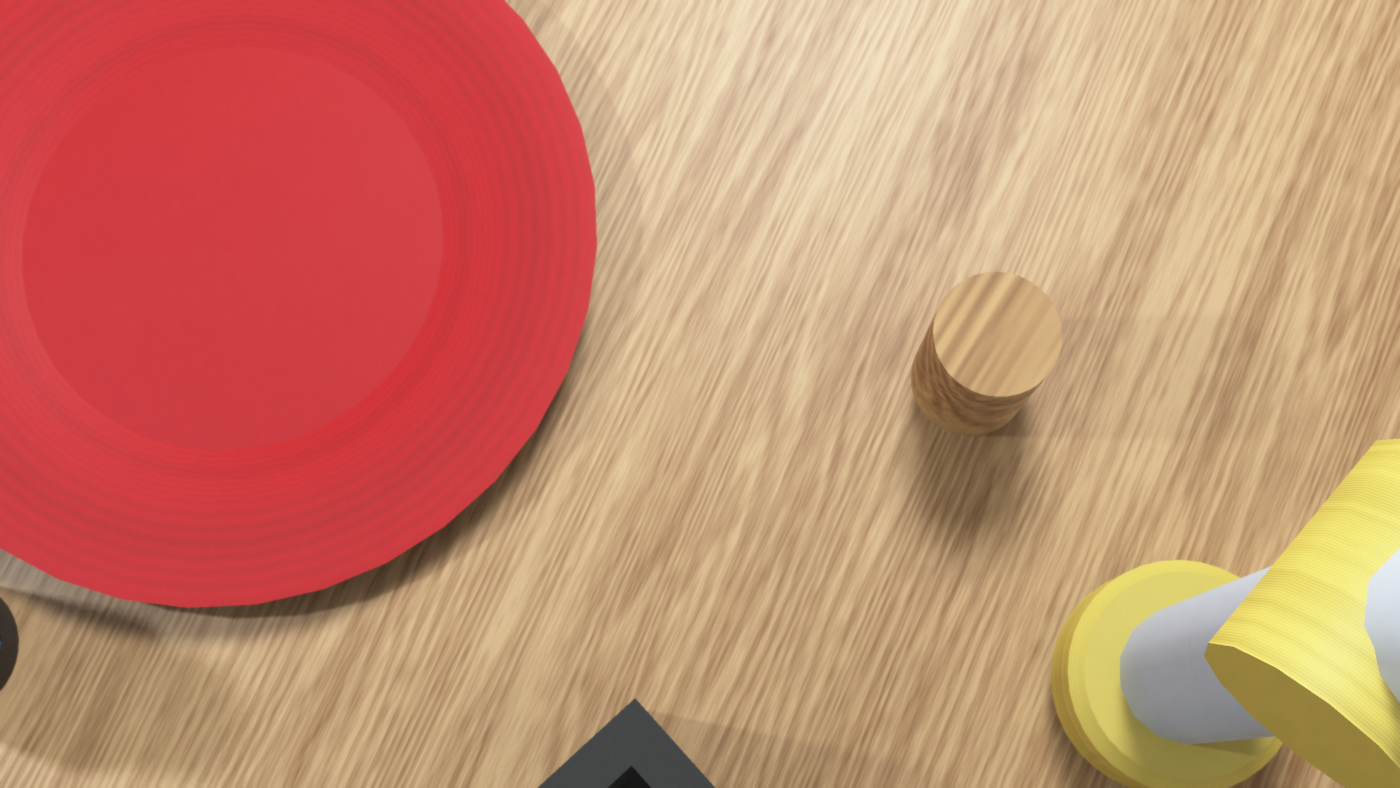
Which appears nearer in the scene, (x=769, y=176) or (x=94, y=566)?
(x=94, y=566)

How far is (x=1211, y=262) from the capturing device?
1.946 feet

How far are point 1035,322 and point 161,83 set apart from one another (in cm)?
29.9

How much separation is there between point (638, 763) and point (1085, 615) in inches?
5.69

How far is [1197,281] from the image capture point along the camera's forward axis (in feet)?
1.94

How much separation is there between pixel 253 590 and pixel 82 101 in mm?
177

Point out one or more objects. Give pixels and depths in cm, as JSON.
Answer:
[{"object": "plate", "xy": [274, 282], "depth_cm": 58.9}]

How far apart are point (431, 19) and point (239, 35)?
66 millimetres

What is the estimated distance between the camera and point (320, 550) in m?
0.56

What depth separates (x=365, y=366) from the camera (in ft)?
1.91

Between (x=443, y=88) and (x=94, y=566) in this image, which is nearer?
(x=94, y=566)

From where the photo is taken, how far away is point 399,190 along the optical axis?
59.5cm

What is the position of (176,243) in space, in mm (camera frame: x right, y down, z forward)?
(-171, -49, 592)

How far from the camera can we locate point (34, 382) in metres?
0.58

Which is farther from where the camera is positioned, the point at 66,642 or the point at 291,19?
the point at 291,19

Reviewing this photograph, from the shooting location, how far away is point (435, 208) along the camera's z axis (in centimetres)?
59.4

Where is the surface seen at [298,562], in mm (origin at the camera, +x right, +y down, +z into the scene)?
(-124, 52, 560)

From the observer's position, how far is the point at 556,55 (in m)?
0.61
